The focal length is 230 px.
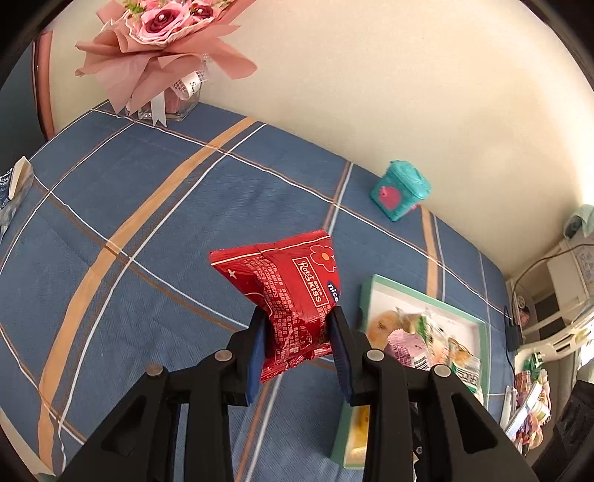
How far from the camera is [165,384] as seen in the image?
0.06 m

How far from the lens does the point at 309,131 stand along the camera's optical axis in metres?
0.43

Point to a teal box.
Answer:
(401, 191)

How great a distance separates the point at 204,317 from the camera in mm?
206

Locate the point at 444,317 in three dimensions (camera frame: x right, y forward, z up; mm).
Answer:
(245, 307, -104)

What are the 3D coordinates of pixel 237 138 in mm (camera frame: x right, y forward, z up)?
(-103, 358, 205)

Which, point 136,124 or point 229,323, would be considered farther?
point 136,124

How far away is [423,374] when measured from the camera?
65 mm

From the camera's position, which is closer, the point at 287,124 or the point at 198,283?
the point at 198,283

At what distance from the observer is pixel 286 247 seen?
12.4 centimetres

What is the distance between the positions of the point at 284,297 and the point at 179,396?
0.06 m

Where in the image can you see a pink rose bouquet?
(163, 44)

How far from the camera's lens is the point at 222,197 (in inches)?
11.17

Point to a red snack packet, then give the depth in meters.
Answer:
(286, 296), 0.100 meters

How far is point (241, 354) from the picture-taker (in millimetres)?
77

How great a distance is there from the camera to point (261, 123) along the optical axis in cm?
40.8

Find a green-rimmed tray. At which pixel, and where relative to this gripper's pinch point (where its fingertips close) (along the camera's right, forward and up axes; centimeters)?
[482, 326], offset (35.1, 17.3, -10.1)

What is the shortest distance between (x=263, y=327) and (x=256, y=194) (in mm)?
241

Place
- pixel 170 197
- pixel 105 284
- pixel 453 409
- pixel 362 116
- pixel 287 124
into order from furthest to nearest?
pixel 287 124, pixel 362 116, pixel 170 197, pixel 105 284, pixel 453 409

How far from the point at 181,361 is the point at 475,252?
2.160ft

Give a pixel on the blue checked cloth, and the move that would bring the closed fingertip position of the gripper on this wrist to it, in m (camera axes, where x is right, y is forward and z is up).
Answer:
[148, 230], offset (-0.172, 0.096, 0.063)

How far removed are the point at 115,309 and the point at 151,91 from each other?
29.1 centimetres
